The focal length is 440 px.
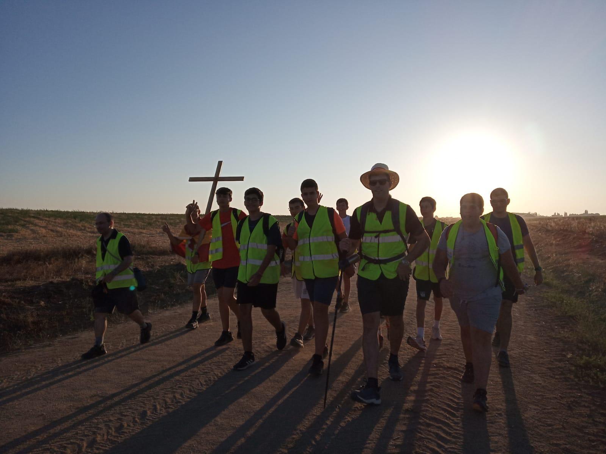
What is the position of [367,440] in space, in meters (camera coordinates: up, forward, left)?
(-1.67, 3.45, -0.51)

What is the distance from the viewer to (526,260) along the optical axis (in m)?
18.8

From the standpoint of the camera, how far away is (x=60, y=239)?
24.7 meters

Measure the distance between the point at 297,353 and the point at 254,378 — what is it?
114 cm

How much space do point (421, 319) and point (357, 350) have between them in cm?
98

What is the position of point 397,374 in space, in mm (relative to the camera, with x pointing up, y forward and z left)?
(-1610, 4800, -1025)

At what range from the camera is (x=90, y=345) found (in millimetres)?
6704

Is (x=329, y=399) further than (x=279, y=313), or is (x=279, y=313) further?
(x=279, y=313)

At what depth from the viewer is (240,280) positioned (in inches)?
218

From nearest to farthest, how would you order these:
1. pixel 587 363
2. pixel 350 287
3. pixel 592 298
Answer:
pixel 587 363 → pixel 592 298 → pixel 350 287

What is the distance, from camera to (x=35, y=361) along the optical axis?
5.90 metres

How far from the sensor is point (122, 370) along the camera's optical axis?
5333 millimetres

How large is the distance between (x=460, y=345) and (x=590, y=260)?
12668 mm

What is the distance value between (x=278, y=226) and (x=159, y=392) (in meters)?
2.38

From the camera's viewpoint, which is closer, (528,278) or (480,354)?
(480,354)

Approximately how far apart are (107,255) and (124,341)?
151cm

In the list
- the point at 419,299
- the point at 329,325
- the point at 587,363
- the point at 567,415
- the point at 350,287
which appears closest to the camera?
the point at 567,415

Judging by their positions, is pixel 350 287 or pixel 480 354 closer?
pixel 480 354

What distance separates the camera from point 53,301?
9.33 meters

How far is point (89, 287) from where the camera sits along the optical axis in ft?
34.6

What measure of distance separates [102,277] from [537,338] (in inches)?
251

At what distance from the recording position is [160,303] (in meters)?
10.0

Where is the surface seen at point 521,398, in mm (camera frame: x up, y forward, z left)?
(-1673, 4292, -2124)
